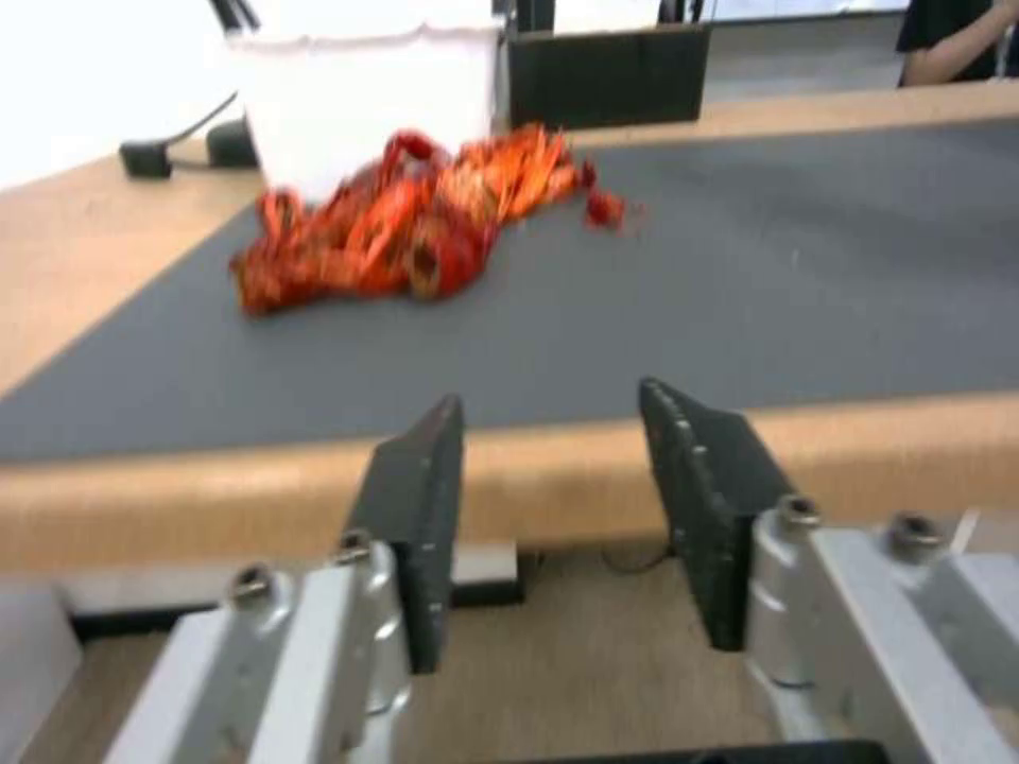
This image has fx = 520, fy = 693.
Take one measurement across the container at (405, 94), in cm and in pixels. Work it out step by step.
Actual size ≈ 18.2 cm
Edge pixels: (248, 123), (494, 79)
Apparent size = sqrt((494 - 248)^2 + (123 - 79)^2) = 250 px
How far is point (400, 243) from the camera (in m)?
0.251
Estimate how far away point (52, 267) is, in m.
0.326
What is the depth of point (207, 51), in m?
0.684
